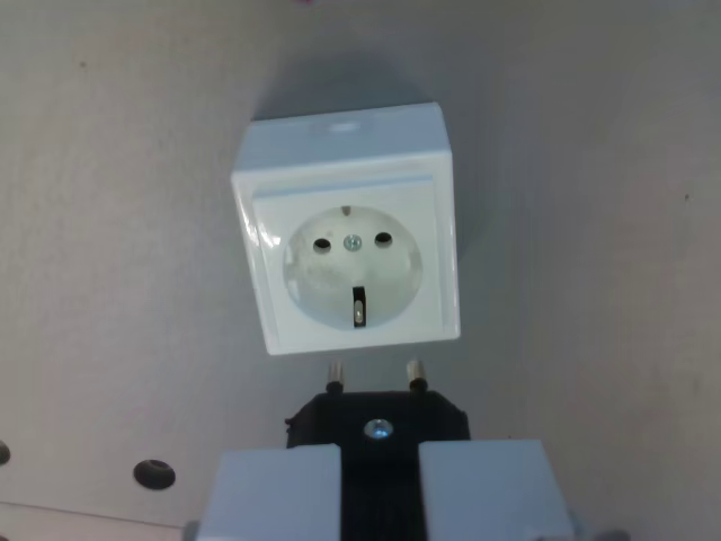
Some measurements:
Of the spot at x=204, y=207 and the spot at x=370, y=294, the spot at x=204, y=207 is lower.
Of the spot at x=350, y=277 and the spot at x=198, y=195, the spot at x=198, y=195 is lower.
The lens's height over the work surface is 214 mm.
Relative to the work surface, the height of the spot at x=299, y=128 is 18 mm.
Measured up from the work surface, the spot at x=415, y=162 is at 46 mm.
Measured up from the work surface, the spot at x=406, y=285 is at 41 mm.
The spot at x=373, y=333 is 49 mm above the work surface.
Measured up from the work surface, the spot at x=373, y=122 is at 18 mm.
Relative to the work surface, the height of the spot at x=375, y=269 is 33 mm.
